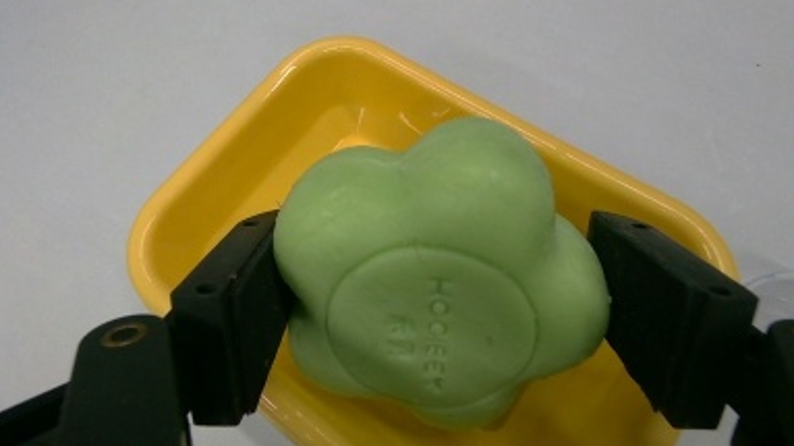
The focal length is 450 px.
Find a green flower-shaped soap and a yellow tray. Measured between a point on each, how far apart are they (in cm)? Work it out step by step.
Green flower-shaped soap: pixel (440, 272), depth ≈ 6.8 cm
Yellow tray: pixel (347, 94), depth ≈ 14.1 cm
Gap across the image ≈ 5.3 cm
Depth gap = 14.1 - 6.8 = 7.3 cm
Total distance = √(gap across the image² + depth gap²) = √(5.3² + 7.3²) = 9.0 cm
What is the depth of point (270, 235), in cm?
8.4
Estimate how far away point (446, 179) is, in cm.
6.6
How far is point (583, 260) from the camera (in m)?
0.073
